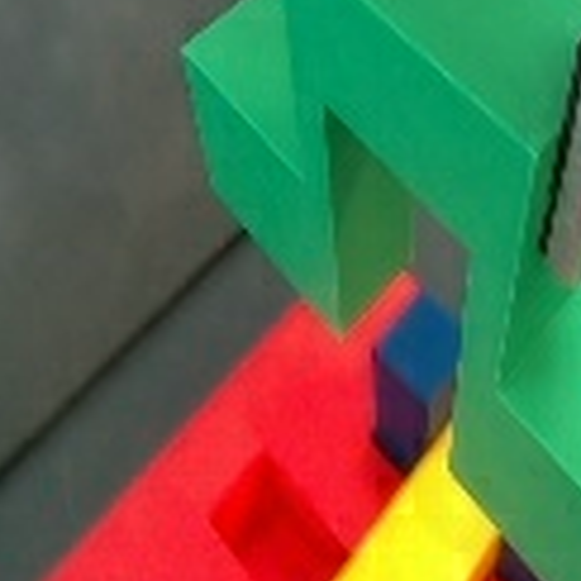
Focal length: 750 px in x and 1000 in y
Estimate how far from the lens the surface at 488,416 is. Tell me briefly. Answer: The depth of the surface at 488,416 is 0.174 m.
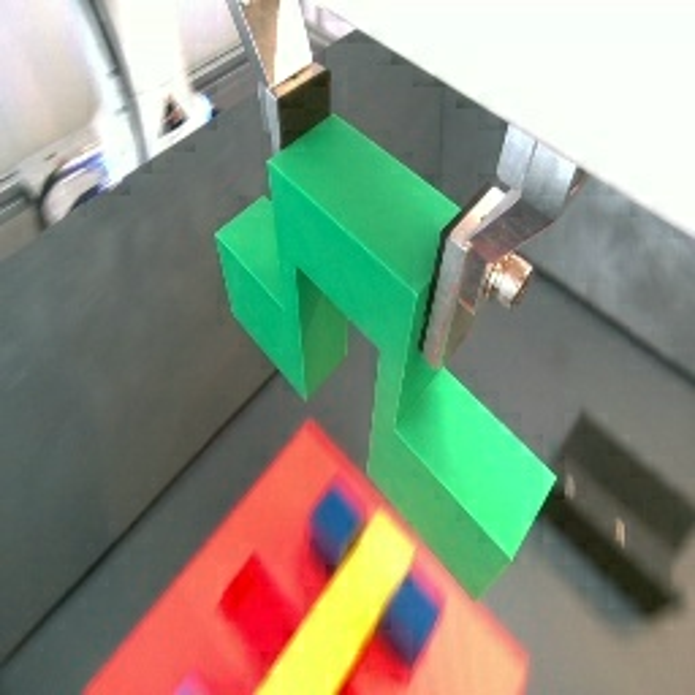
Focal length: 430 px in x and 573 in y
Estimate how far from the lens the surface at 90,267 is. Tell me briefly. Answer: The depth of the surface at 90,267 is 0.379 m.
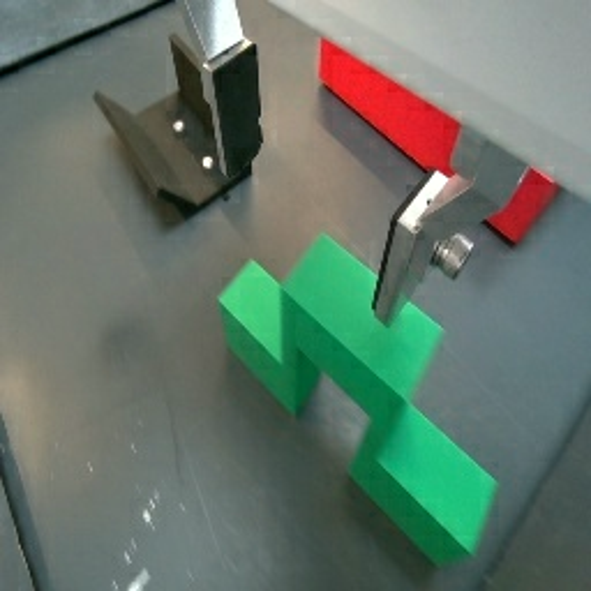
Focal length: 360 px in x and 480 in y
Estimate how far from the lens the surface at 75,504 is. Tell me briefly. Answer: The depth of the surface at 75,504 is 0.208 m.
